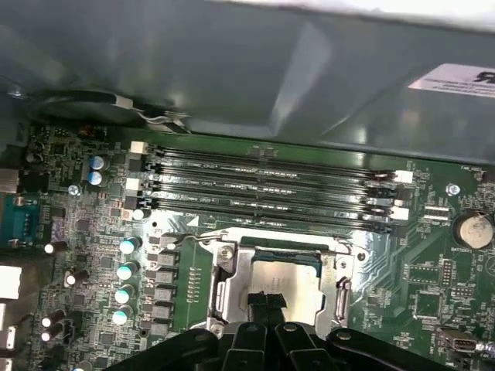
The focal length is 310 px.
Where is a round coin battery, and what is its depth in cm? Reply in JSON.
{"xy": [472, 229], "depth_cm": 18.2}
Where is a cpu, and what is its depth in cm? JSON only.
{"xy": [288, 277], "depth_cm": 17.9}
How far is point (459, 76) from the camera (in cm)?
7.5
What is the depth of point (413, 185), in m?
0.188
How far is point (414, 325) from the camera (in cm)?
18.8
